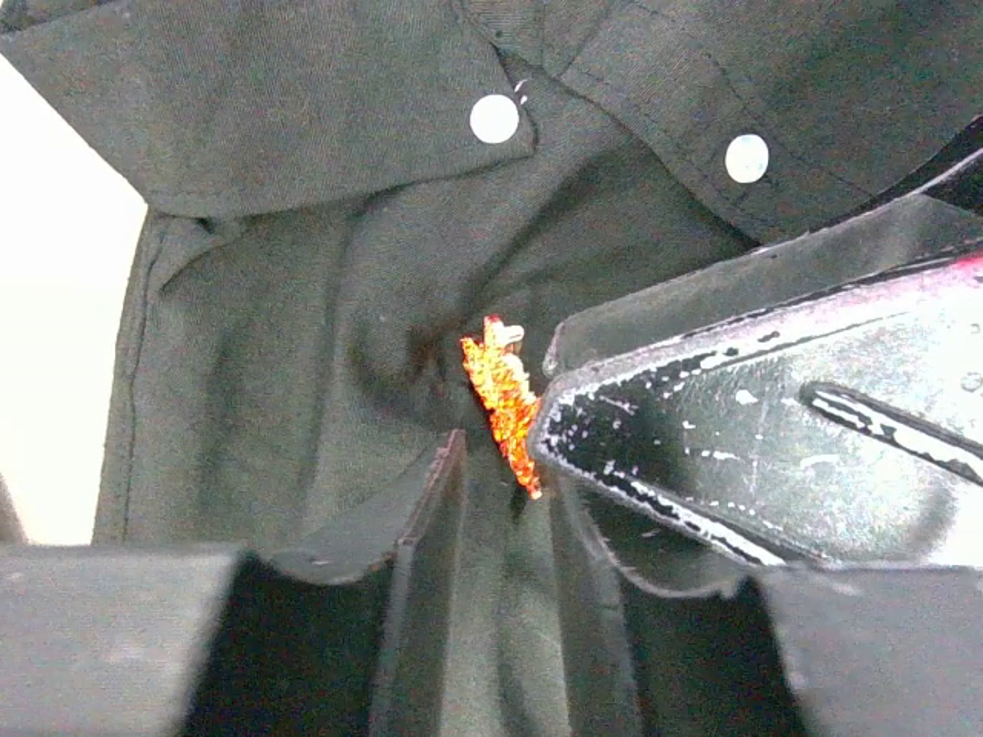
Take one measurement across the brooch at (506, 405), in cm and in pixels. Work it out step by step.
Real span ≈ 5.0 cm
Endpoints: (486, 316), (526, 491)
Span in the image = √((526 − 486)² + (491 − 316)²) = 180 px
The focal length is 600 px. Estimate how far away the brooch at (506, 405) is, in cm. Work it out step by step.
Depth = focal length × real span / span in the image = 600 × 5.0 / 180 = 16.7 cm
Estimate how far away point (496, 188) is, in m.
0.15
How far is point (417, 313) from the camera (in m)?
0.15
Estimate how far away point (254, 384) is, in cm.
15.5
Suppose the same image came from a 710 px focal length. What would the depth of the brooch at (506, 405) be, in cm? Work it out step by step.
Depth = focal length × real span / span in the image = 710 × 5.0 / 180 = 19.7 cm
